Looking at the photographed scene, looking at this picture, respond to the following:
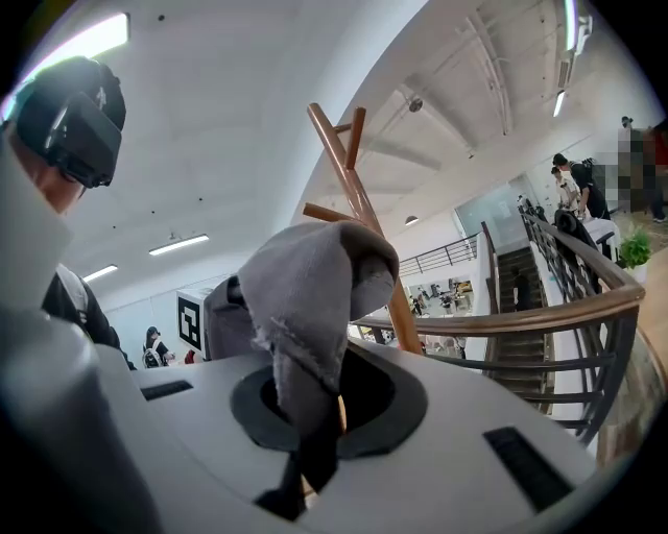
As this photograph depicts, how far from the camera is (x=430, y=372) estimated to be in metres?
0.06

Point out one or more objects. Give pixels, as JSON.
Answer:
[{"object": "cap", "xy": [312, 281]}, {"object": "coat rack", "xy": [359, 208]}]

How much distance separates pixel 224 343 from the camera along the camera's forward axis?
11.0 centimetres

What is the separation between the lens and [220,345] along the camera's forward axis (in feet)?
0.36

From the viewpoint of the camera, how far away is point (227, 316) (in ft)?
0.36

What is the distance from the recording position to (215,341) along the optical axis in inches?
4.32

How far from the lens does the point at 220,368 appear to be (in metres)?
0.06

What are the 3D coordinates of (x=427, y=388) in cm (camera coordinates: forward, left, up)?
(5.1, -3.9, -5.3)

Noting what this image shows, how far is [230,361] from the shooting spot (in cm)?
6.5

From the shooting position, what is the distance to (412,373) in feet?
0.20
